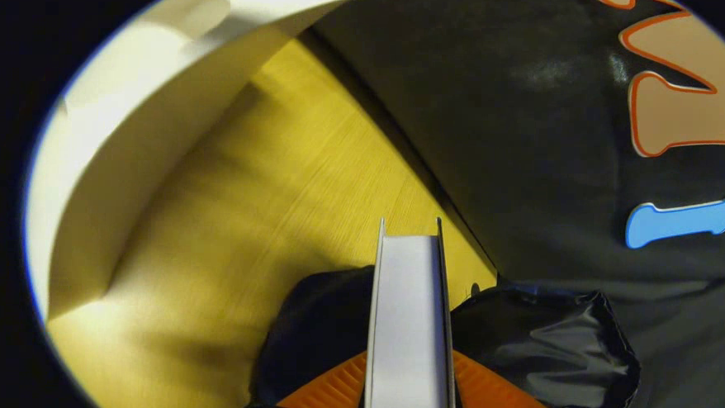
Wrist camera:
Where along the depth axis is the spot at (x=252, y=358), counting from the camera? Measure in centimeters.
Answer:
It's 17.7 centimeters away.
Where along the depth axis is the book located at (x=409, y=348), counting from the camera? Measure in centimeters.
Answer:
It's 9.9 centimeters away.
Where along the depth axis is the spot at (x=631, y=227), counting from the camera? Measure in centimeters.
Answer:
It's 26.9 centimeters away.
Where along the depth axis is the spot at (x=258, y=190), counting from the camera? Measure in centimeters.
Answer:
It's 22.6 centimeters away.
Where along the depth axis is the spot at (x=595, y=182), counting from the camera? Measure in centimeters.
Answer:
It's 25.4 centimeters away.
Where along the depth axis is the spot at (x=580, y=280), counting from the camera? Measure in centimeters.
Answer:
It's 47.0 centimeters away.
